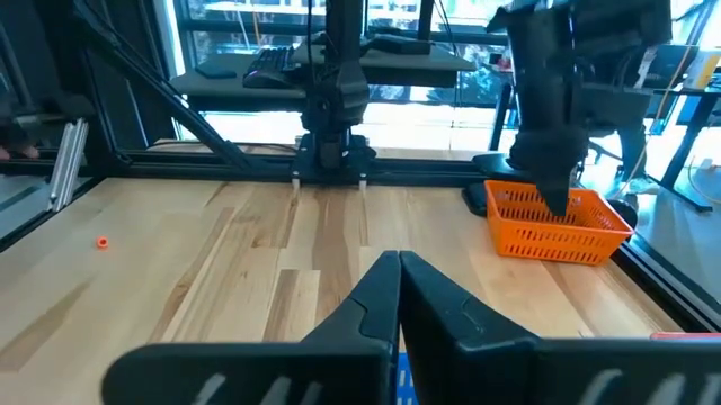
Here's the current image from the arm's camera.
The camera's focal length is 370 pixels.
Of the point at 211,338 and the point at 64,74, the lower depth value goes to the point at 211,338.
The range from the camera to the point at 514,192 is 52.0 cm.
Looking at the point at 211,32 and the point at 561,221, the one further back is the point at 211,32.
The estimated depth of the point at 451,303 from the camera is 7.2 cm.
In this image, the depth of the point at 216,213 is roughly 50.3 cm.
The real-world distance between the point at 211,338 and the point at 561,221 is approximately 46.3 cm.
